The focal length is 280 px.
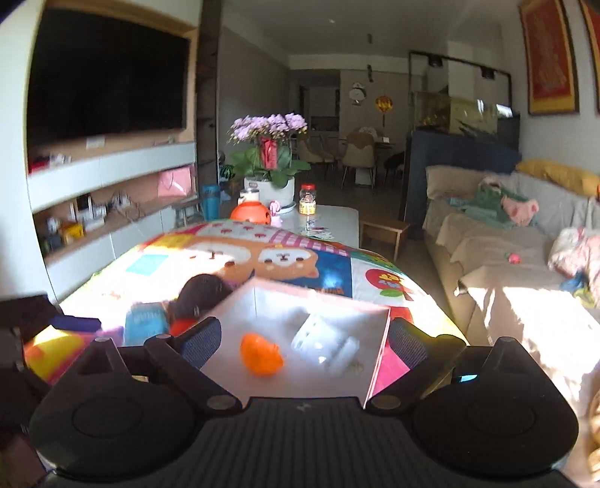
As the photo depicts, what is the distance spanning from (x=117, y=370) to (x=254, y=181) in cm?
129.5

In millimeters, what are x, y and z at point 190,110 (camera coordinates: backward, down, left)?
(-2196, -1318, 1049)

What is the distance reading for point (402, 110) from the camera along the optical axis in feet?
15.522

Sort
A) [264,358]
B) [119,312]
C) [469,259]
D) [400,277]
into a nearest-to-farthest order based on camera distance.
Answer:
1. [264,358]
2. [119,312]
3. [400,277]
4. [469,259]

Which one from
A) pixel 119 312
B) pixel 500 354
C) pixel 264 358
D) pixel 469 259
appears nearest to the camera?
pixel 500 354

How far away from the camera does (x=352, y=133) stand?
358.2 cm

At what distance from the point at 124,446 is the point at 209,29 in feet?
10.652

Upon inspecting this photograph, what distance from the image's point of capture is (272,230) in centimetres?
72.6

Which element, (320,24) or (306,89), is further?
(306,89)

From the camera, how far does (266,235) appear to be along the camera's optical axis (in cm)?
67.9

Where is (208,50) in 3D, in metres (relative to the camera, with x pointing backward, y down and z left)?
(-2.201, -2.089, 0.979)

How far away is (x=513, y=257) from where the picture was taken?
0.810 m

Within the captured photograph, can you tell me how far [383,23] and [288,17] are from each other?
4.469ft

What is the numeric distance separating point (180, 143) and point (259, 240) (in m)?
2.048

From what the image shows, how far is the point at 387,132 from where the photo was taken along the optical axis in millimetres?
4993

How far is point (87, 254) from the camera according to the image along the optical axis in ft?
4.574

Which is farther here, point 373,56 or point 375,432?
point 373,56

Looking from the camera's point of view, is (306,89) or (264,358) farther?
(306,89)

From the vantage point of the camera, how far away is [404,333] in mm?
108

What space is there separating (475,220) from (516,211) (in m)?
0.298

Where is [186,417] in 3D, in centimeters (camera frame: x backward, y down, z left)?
(-4.8, 3.5, 2.5)

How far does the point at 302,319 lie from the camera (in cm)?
37.1

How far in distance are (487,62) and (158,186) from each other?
378.6 cm
